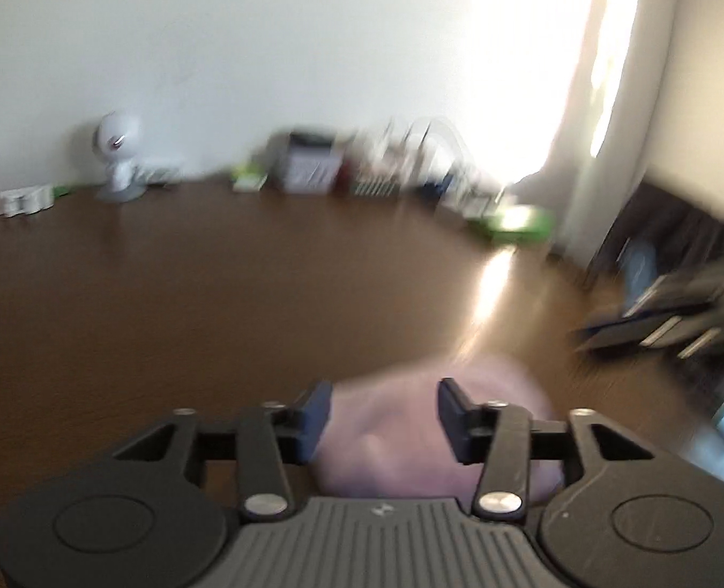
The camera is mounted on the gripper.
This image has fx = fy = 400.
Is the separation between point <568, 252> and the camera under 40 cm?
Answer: no
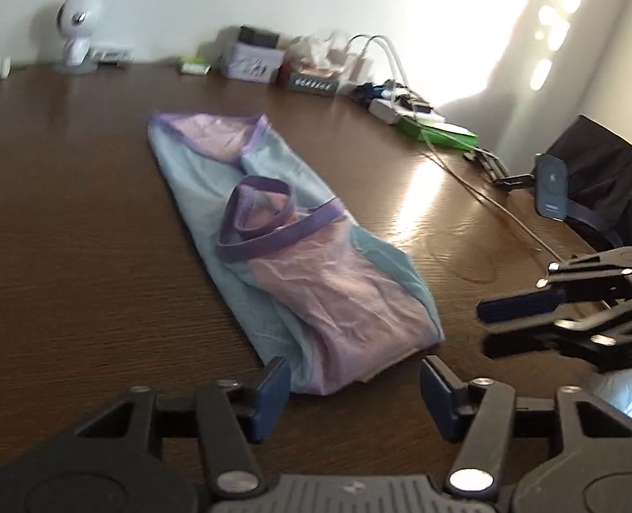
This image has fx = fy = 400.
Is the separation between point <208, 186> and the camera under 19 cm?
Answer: no
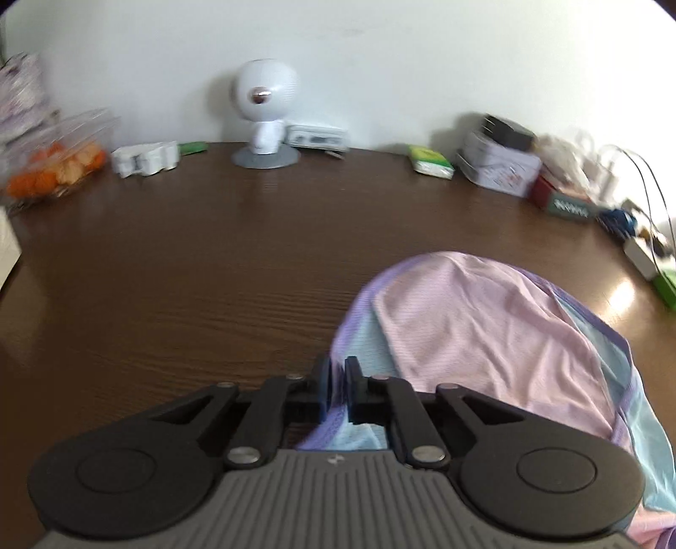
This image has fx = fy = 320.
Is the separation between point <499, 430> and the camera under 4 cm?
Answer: no
